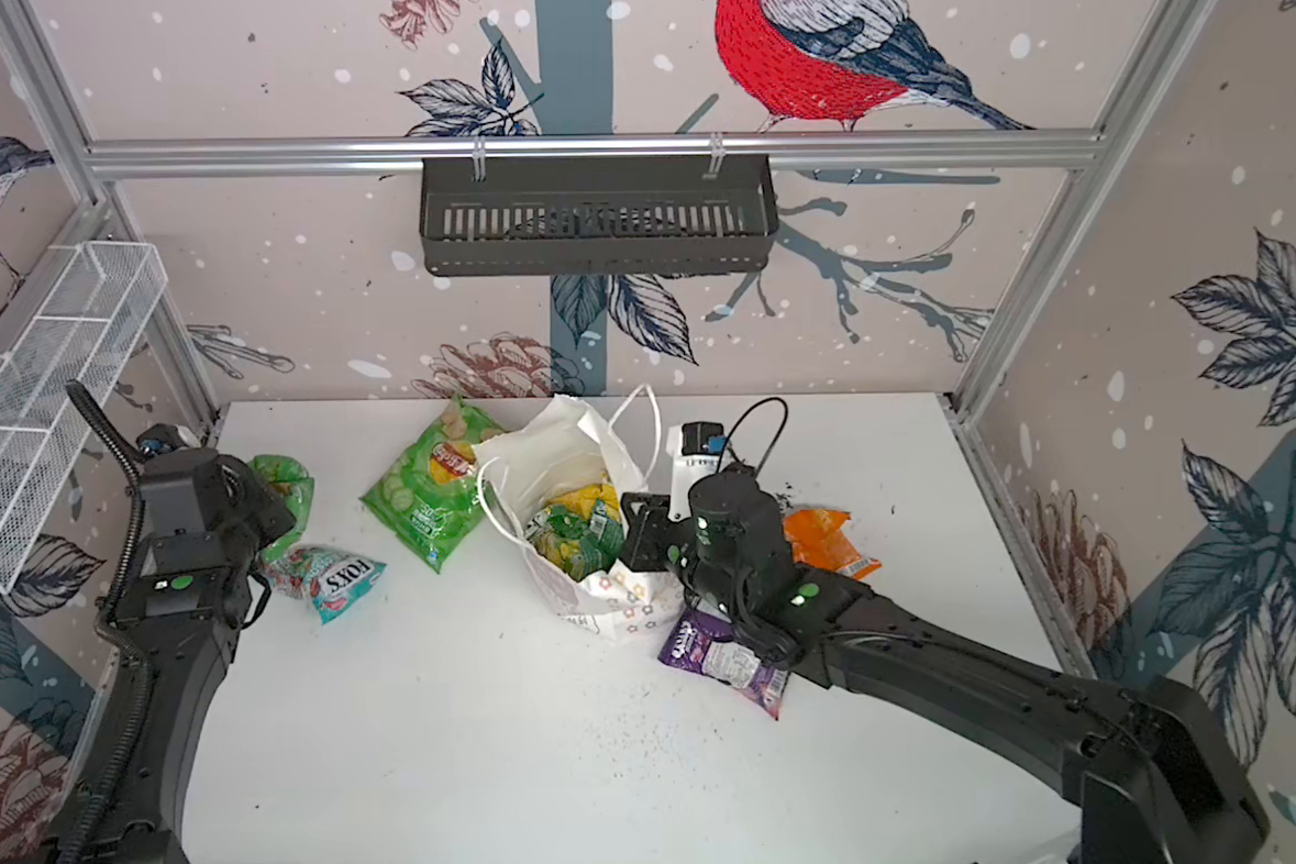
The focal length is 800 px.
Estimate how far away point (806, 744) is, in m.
0.885
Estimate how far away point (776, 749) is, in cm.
89.8
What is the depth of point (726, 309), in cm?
115.7
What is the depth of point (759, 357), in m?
1.212
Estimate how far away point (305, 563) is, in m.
0.960
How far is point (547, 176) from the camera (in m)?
0.949
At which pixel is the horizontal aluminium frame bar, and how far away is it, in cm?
(472, 148), 91.4 cm
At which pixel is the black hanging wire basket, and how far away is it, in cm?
(478, 221), 94.8 cm
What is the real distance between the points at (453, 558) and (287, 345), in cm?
43.1
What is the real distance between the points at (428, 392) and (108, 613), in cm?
71.9
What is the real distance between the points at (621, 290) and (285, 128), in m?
0.479
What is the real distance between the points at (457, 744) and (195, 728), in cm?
42.0
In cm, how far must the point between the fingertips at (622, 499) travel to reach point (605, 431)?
7.3
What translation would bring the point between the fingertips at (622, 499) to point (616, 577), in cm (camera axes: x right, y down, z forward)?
-0.9, 7.8, -2.4
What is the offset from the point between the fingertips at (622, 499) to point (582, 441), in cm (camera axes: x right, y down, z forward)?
-4.0, -6.2, 4.3
